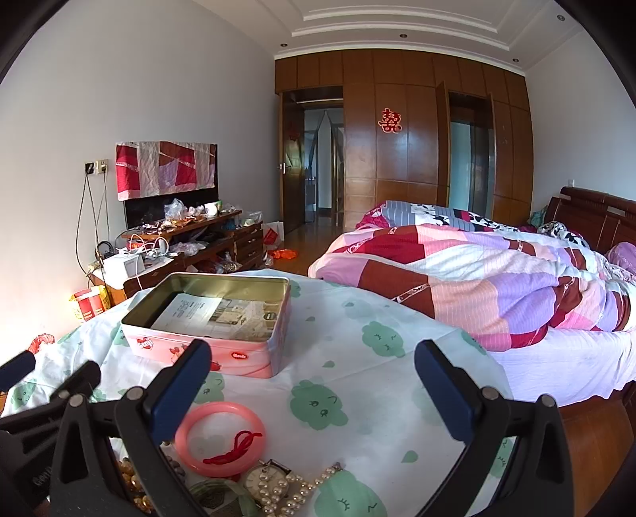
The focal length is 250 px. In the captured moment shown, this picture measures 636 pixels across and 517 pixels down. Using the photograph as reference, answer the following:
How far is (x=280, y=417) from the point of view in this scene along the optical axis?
0.186 metres

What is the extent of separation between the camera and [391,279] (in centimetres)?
54.9

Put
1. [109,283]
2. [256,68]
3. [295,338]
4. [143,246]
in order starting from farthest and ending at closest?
[256,68] → [143,246] → [109,283] → [295,338]

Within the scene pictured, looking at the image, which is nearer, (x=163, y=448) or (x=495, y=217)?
(x=163, y=448)

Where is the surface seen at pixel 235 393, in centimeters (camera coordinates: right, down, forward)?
(-7.4, 12.0, 21.1)

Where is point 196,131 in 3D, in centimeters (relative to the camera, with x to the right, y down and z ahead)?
(-97.8, -120.0, 166.4)

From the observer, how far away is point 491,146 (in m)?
2.055

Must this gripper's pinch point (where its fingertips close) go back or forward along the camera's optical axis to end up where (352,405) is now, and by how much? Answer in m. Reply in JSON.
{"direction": "forward", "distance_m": 0.066}

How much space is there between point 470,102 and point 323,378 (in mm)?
3729

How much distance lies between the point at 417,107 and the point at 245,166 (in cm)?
220.9

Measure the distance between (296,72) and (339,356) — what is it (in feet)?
12.088

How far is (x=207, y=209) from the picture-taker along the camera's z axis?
1532 mm

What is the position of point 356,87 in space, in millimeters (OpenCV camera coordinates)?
(594, -2363, 2422)

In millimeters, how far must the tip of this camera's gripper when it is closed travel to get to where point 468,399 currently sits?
88

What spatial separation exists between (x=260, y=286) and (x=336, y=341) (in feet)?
0.479

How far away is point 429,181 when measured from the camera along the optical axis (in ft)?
8.524

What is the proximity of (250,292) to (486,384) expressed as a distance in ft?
1.126

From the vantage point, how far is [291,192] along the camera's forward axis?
11.401ft

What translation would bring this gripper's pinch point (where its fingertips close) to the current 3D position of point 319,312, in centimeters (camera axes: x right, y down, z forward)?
(1.2, 2.3, 21.8)

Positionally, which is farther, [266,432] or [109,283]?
[109,283]

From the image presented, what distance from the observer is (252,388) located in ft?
0.717

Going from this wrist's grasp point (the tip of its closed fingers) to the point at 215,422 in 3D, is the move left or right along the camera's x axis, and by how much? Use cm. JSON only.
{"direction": "left", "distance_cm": 8.6}

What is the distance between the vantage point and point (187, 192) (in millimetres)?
1574

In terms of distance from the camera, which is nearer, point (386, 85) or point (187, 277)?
point (187, 277)

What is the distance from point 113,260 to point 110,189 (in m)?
0.534

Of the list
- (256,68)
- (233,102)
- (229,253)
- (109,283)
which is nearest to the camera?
(109,283)

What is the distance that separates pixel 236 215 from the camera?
6.111 ft
